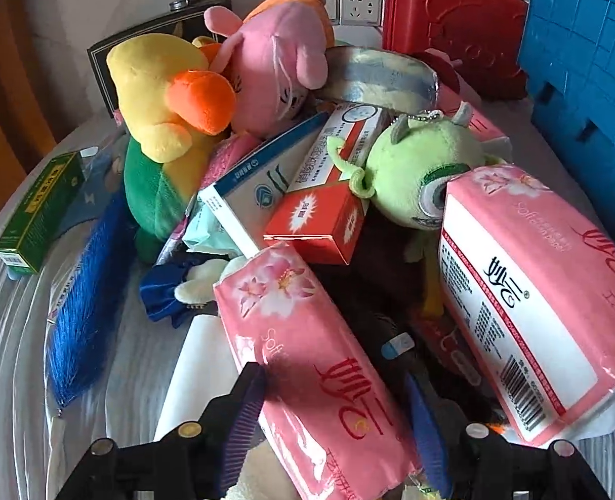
[request] Pick the nearer of pixel (343, 37) and pixel (139, 412). Tell me briefly.
[reply] Pixel (139, 412).
[request] need distance pixel (555, 181) to pixel (272, 203)
Round it. Tell me briefly.
[reply] Around 37 cm.
[request] closer to camera: pixel (122, 346) or pixel (472, 150)? Tell me briefly.
[reply] pixel (472, 150)
[request] From where this photo was taken, how far away is pixel (555, 181)? Round it. Tell me briefly.
[reply] Somewhere near 30 cm.
[request] camera distance: pixel (272, 203) less than pixel (175, 255)?
[reply] yes
